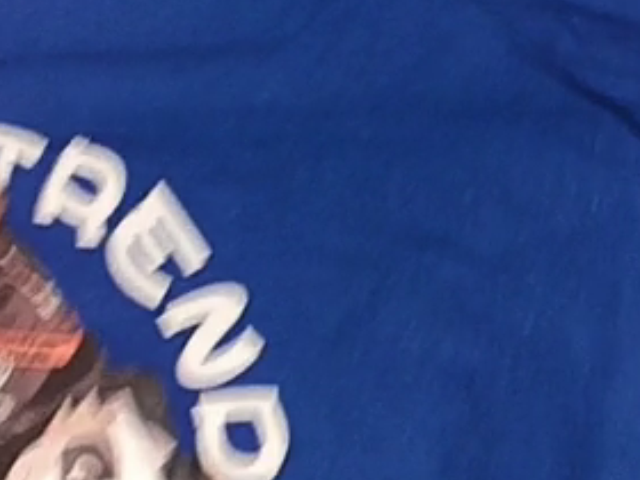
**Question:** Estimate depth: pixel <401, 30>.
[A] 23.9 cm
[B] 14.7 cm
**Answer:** [A]

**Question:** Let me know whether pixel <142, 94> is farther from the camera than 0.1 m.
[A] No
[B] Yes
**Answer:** [B]

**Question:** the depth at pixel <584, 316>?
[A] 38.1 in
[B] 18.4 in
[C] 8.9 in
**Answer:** [C]

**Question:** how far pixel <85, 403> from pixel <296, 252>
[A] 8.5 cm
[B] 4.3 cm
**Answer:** [A]

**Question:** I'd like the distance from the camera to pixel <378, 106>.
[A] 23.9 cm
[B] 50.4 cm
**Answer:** [A]

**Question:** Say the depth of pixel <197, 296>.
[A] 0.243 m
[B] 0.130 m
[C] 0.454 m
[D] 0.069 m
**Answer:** [A]

